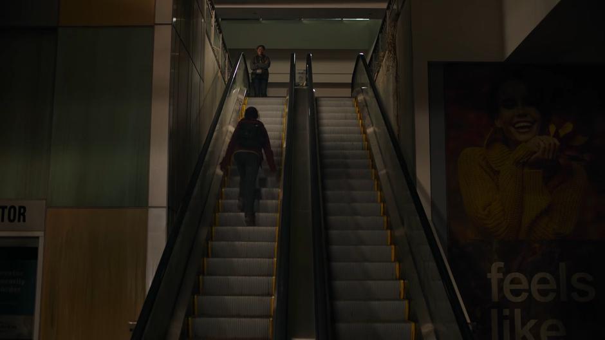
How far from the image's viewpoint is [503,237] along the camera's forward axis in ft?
25.5

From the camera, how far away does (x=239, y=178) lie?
7.51 meters

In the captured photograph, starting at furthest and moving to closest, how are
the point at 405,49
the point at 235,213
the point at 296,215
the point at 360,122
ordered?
the point at 360,122
the point at 405,49
the point at 235,213
the point at 296,215

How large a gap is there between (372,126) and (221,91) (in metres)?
3.78

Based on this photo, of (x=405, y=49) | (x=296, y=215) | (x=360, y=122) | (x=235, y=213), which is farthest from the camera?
(x=360, y=122)

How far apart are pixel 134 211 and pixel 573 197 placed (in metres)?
5.39

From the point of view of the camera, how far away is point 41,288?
22.0 ft

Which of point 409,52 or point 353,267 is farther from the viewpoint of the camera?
point 409,52

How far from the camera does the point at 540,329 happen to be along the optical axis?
7578 mm

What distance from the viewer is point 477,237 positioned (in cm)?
777

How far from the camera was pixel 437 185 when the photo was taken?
7867 millimetres

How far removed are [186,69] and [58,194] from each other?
2.36m

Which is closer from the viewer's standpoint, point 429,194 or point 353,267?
point 353,267

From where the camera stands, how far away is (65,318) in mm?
6668

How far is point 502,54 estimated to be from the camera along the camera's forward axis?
26.3ft

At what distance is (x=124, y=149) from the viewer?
703cm

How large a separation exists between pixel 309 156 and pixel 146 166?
1.85 metres

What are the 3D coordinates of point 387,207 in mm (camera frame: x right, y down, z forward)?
(1057, 467, 7660)

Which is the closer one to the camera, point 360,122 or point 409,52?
point 409,52

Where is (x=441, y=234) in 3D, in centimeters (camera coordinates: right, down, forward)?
(175, 81, 778)

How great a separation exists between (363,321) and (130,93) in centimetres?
372

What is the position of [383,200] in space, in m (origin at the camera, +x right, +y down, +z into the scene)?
(1.05, 0.39, 7.98)

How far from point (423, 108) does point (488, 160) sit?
1060mm
